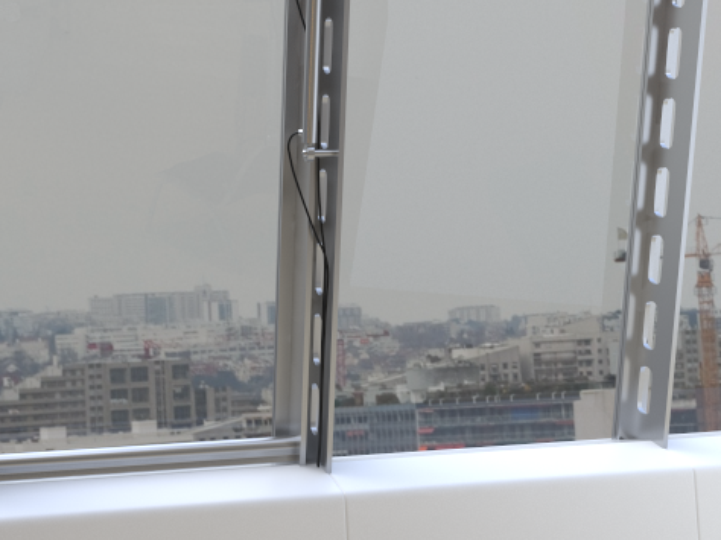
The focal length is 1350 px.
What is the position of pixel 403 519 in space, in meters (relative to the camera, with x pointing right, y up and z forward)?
(0.17, -0.98, 5.31)

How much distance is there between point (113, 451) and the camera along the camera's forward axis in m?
5.30

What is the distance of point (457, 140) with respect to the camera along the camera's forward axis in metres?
5.67

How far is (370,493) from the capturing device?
5283mm

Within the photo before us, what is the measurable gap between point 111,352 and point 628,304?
7.56 ft

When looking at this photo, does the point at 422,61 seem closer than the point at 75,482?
No

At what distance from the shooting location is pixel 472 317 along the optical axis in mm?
5864

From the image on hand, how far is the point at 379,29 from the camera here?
5465 mm

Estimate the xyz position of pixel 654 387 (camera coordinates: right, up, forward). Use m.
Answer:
(1.29, -0.51, 5.99)

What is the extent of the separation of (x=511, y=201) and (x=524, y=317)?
520 millimetres

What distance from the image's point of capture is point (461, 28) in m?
5.58

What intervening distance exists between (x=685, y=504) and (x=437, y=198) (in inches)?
64.6

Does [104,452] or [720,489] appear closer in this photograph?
[104,452]

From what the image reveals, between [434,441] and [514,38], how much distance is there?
1.76 m

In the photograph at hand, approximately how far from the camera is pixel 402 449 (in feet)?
19.3

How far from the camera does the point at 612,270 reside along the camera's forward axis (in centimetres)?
604

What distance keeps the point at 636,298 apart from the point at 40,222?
2644 mm

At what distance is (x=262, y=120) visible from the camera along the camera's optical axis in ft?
17.7

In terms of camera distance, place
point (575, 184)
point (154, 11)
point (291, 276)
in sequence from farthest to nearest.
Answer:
point (575, 184) > point (291, 276) > point (154, 11)

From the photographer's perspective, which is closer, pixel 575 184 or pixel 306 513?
pixel 306 513

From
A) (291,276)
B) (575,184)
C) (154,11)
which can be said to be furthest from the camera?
(575,184)

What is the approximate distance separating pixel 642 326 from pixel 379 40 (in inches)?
69.6

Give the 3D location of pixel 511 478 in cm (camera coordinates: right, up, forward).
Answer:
(61, -84, 550)
